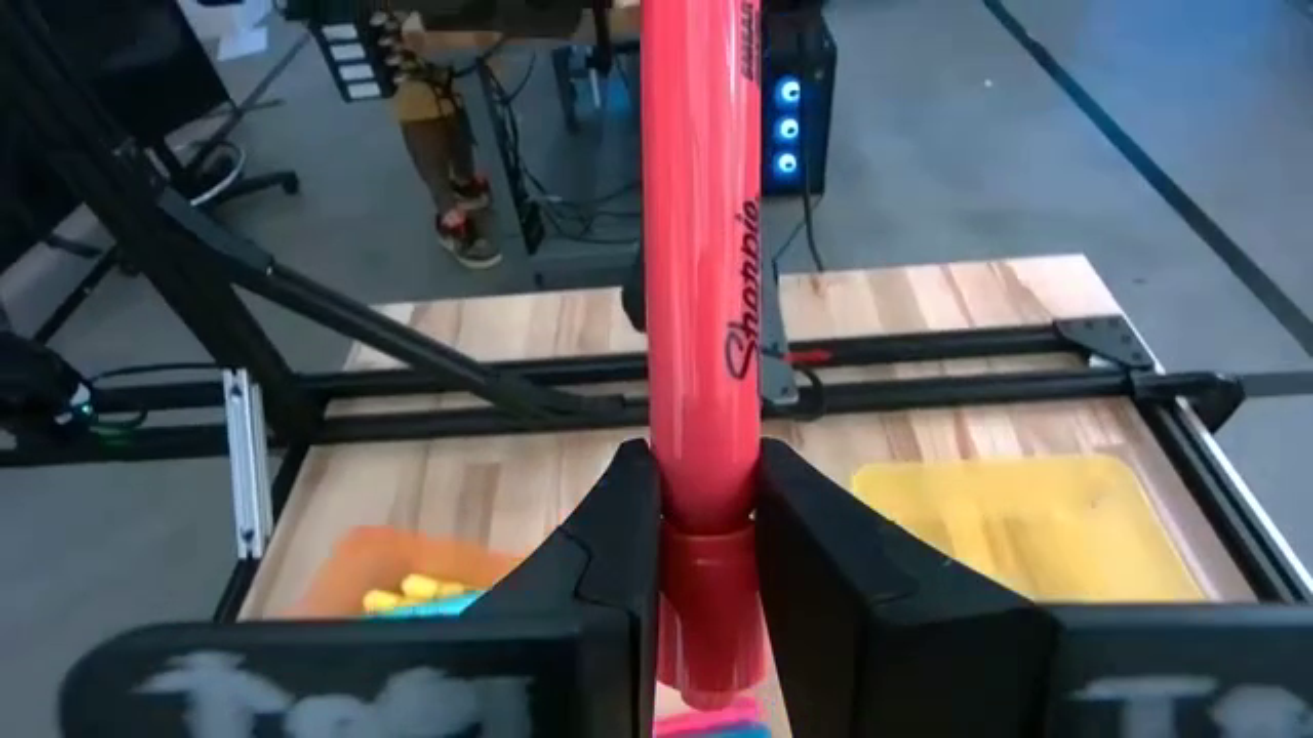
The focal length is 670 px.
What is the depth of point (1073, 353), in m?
0.583
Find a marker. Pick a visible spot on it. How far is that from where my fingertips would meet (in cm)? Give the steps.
Where the fingertips would meet: at (716, 476), depth ≈ 10.9 cm
Marker: at (698, 308), depth ≈ 9.4 cm
Forward = object depth - fingertip depth = 9.4 - 10.9 = -1.5 cm
Right of the fingertips ≈ -0.4 cm
Down from the fingertips ≈ -2.6 cm
Distance = √(forward² + right² + down²) = √((-1.5)² + (-0.4)² + (-2.6)²) = 3.0 cm
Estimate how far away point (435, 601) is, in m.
0.469
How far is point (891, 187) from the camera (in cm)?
224.5
